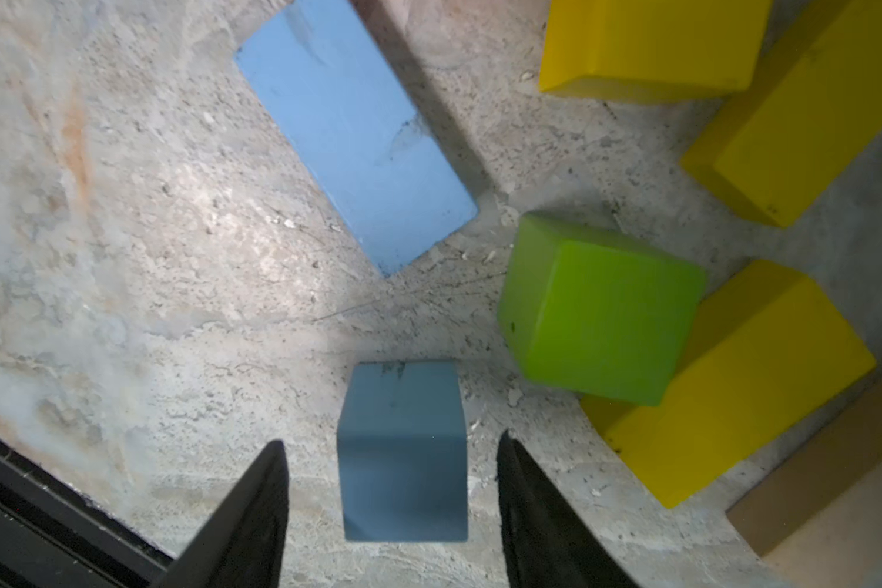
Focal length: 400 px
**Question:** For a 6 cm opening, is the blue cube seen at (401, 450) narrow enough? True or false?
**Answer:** true

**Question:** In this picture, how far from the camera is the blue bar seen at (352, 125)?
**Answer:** Roughly 9.1 cm from the viewpoint.

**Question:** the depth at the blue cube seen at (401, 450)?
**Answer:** I'd estimate 9.3 cm.

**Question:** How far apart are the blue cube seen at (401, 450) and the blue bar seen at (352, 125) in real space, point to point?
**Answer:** Estimated: 7.1 cm.

